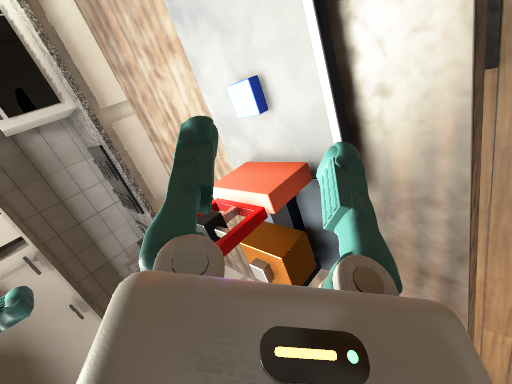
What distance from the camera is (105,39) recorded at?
0.581m

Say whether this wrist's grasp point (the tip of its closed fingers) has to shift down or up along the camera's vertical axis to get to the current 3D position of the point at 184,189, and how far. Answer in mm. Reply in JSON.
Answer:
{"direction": "down", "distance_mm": 19}

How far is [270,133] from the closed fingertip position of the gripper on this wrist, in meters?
0.232

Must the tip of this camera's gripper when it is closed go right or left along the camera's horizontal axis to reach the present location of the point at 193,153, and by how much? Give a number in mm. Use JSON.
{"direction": "left", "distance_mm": 31}

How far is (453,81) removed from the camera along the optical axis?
207 mm

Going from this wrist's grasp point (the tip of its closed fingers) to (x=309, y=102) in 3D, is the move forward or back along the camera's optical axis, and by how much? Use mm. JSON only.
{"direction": "forward", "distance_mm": 157}

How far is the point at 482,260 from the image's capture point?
4.337 feet

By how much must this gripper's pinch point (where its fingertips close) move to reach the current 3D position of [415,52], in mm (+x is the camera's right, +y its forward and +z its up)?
(129, 93, 99)

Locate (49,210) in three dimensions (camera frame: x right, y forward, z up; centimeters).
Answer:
(-163.3, 198.4, -14.6)

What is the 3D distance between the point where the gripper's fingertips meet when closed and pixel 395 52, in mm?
187

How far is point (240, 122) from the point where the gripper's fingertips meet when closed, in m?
0.269

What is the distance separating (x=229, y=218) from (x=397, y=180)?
0.665ft

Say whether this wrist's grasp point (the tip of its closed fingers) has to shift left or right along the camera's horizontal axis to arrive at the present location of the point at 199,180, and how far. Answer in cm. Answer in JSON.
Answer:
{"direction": "left", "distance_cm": 2.7}

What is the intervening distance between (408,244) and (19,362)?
2.556 metres

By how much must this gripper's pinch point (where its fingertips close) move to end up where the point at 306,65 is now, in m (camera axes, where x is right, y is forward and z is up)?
(0.045, 0.137, 0.110)

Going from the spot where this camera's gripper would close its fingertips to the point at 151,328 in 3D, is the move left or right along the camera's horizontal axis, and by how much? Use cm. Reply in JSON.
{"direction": "left", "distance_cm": 2.4}

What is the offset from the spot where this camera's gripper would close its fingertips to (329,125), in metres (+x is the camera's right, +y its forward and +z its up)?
(0.074, 0.155, 0.053)

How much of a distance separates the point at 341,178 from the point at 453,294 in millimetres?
328

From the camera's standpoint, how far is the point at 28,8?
1.330 meters

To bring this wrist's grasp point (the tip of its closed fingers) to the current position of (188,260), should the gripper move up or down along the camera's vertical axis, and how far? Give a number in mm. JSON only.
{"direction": "down", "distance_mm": 38}
